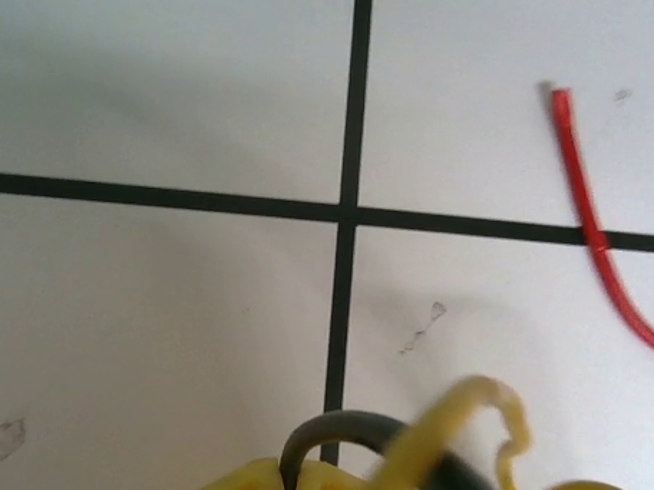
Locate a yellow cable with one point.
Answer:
(472, 406)

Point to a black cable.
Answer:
(393, 434)

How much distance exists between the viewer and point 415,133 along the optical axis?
4.72 inches

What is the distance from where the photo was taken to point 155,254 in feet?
0.354

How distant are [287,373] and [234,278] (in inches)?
0.85

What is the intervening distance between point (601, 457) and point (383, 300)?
0.059 m

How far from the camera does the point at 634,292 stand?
12.7cm

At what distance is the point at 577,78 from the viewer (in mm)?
128

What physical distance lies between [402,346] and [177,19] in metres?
0.079

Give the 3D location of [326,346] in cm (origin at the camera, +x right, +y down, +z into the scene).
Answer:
(0.0, 2.0, 11.3)

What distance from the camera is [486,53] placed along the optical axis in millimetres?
124

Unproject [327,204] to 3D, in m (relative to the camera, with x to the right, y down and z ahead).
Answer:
(0.000, -0.008, 0.115)

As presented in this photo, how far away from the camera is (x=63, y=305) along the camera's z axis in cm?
10.4

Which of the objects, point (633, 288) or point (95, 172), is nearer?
point (95, 172)

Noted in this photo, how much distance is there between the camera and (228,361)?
0.109 meters

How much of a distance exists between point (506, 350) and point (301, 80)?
0.228 ft

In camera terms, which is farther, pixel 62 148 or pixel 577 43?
pixel 577 43

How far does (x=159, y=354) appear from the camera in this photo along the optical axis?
10.7 centimetres
